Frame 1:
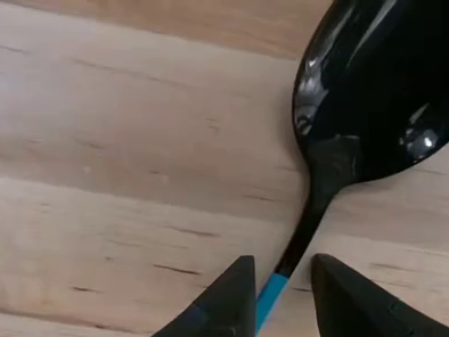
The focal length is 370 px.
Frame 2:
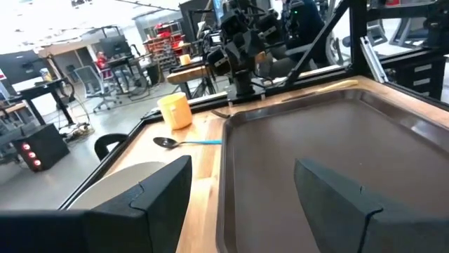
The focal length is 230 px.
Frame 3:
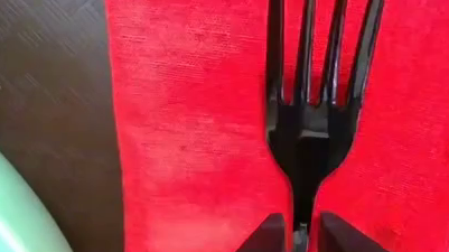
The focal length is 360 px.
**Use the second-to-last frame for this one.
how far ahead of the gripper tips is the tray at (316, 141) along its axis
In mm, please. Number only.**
304

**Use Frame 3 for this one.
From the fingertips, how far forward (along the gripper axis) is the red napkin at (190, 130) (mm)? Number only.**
6

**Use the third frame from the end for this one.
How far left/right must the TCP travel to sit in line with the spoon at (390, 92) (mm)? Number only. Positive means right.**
+22

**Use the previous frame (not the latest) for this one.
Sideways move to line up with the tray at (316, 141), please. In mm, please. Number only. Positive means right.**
+161

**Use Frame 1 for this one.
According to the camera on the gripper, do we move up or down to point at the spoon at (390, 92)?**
up

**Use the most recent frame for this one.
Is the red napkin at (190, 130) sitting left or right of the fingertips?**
left

